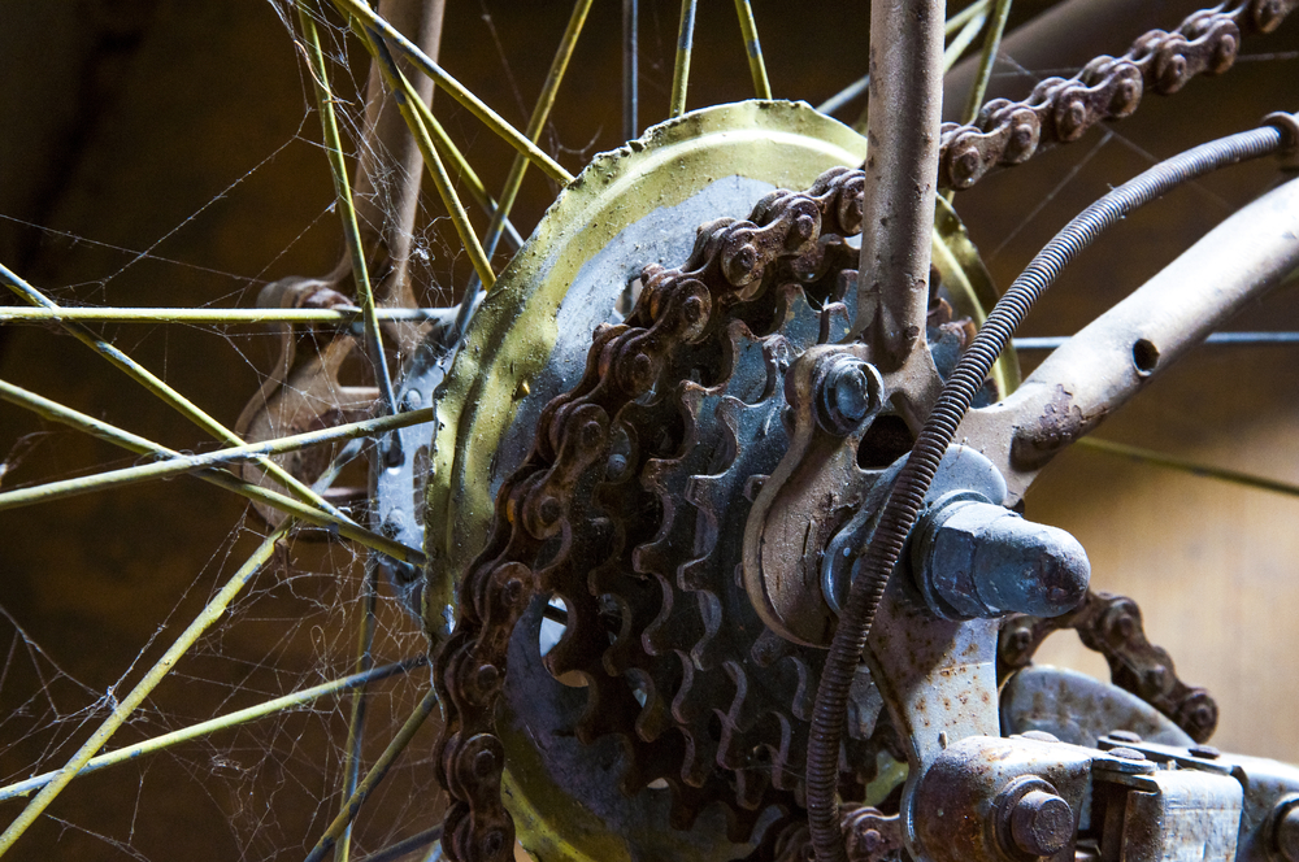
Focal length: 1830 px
Q1. If I'm looking through this camera, how far away is the axle nut at [996, 564]? Answer in a sentence.
A1. It's 24.7 cm away.

Q2. Any idea how far the spot at [1065, 574] is from the axle nut at [996, 564]? Answer in a sentence.
A2. I get 0.9 cm.

Q3. Say the depth of the screw head at [847, 394]. Tell me briefly.
A3. Roughly 25.6 cm from the viewpoint.

Q4. Please tell me the depth of the spot at [1065, 574] as seen from the camera. Tell me briefly.
A4. Approximately 24.3 cm.

Q5. Find the depth of the spot at [603, 279]. Answer in a sentence.
A5. The camera is 28.8 cm from the spot at [603, 279].

